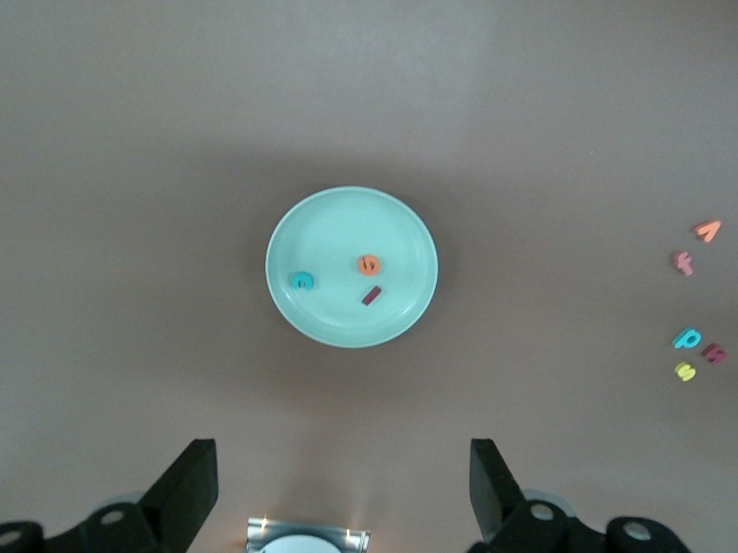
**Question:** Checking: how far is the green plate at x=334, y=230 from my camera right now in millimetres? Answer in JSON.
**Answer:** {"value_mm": 519}

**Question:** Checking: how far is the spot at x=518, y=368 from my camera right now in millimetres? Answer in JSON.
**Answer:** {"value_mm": 601}

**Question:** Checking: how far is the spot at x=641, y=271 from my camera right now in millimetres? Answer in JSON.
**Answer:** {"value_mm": 551}

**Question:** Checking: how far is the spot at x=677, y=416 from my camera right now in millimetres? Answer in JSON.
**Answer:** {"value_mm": 641}

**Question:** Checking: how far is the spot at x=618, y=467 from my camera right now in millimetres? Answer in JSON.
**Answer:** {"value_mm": 677}

